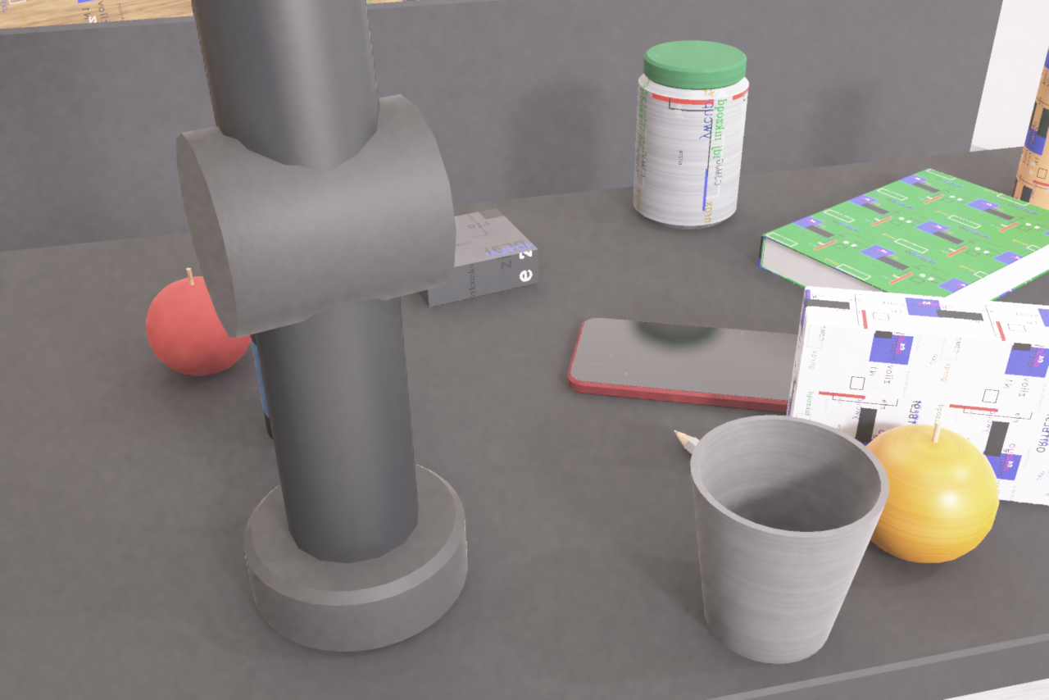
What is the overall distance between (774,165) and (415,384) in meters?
0.62

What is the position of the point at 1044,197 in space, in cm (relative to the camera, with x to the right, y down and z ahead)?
(38.6, -11.4, 78.7)

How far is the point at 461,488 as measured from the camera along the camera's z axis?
542 millimetres

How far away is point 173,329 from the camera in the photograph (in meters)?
0.60

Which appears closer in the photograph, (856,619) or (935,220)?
(856,619)

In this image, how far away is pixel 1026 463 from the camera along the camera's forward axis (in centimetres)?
51.4

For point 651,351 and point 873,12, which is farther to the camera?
point 873,12

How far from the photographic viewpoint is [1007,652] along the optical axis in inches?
17.80

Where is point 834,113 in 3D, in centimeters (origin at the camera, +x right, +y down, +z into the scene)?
(32.0, -24.4, 109.4)

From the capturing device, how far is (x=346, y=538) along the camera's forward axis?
1.441ft

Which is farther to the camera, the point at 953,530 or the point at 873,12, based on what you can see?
the point at 873,12

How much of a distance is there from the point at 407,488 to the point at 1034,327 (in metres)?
0.30

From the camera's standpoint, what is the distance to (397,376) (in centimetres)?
41.9

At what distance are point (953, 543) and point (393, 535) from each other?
24.3 cm

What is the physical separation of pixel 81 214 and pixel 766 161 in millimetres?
678

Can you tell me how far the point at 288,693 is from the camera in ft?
1.42

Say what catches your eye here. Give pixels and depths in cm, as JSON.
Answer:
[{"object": "cup", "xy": [776, 570], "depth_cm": 40.4}, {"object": "book", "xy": [915, 242], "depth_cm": 71.6}]

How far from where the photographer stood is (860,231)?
0.73 metres
